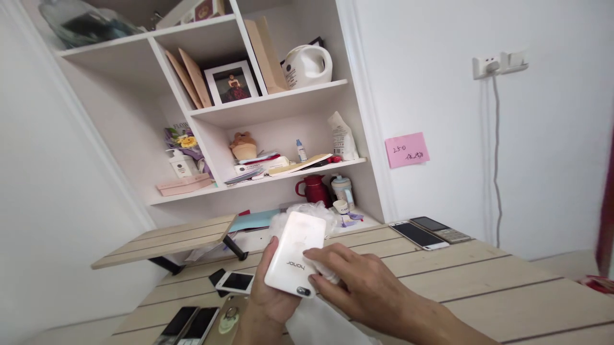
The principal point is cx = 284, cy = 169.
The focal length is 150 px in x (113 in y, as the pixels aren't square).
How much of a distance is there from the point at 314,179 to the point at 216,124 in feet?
2.09

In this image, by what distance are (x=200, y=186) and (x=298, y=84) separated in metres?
0.65

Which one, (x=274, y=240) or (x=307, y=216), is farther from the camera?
(x=307, y=216)

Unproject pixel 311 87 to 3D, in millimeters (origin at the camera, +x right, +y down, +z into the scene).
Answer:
(88, -362, 503)

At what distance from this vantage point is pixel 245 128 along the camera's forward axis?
82.9 cm

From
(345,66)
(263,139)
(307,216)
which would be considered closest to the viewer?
(307,216)

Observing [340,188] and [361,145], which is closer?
[361,145]

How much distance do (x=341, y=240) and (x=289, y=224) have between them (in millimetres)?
359

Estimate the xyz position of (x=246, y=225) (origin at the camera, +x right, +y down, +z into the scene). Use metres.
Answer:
(-0.214, 0.407, 0.839)

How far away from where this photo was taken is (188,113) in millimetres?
500

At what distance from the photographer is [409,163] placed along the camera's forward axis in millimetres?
551

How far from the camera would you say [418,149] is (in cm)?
53.8

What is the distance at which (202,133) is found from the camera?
1.804ft

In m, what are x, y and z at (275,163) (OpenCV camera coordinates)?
(-0.050, -0.038, 0.749)

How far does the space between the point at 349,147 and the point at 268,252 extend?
0.50m

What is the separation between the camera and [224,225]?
0.46 m

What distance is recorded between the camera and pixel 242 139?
79.2cm

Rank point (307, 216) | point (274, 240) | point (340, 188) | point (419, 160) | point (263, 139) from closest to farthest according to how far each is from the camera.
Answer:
point (274, 240), point (307, 216), point (419, 160), point (340, 188), point (263, 139)

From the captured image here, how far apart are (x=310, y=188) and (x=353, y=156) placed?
1.177ft

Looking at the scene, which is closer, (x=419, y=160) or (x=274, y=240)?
(x=274, y=240)

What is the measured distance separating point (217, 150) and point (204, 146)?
0.09 m

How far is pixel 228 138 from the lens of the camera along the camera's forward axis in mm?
807

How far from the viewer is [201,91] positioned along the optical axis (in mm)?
531
